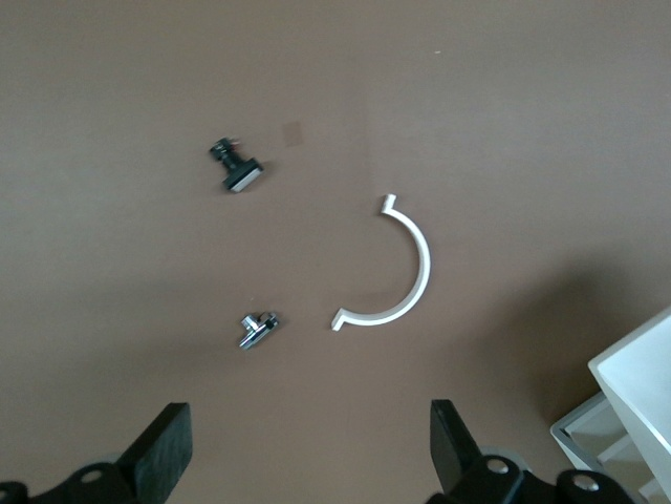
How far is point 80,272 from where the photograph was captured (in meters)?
0.529

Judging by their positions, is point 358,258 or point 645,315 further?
point 645,315

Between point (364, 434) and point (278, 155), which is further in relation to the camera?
point (364, 434)

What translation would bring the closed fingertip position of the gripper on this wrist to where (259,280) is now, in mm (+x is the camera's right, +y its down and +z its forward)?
(-96, -30, 381)

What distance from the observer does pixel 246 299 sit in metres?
0.548

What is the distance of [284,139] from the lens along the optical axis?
52.2 cm

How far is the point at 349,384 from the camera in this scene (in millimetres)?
574

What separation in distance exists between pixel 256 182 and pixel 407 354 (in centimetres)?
31.4

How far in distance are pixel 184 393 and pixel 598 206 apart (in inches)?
24.84

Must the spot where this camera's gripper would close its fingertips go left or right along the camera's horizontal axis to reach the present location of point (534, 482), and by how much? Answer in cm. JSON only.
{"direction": "right", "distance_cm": 6.1}

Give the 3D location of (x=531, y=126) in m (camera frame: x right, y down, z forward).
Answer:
(0.257, -0.174, 0.540)

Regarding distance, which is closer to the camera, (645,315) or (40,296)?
(40,296)

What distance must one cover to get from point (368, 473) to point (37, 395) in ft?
1.556

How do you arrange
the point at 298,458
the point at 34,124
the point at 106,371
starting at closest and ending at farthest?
the point at 34,124, the point at 106,371, the point at 298,458

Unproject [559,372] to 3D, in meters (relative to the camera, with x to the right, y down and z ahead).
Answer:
(0.324, 0.170, 0.592)

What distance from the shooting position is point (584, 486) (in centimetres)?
9.3

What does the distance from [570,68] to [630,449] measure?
496mm

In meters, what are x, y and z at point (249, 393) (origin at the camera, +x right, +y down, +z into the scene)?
(-0.125, 0.191, 0.566)

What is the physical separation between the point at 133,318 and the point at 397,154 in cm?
41.4

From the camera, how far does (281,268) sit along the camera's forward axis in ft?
1.788

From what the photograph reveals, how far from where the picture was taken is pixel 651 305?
0.587 meters

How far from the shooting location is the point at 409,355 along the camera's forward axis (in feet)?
1.882

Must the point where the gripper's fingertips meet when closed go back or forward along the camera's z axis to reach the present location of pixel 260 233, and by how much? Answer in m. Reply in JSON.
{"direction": "forward", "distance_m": 0.372}

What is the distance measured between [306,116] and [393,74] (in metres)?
0.124

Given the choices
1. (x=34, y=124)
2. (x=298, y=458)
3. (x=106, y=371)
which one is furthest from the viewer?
(x=298, y=458)

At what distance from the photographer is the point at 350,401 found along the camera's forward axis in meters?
0.578

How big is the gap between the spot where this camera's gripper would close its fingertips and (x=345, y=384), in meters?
0.427
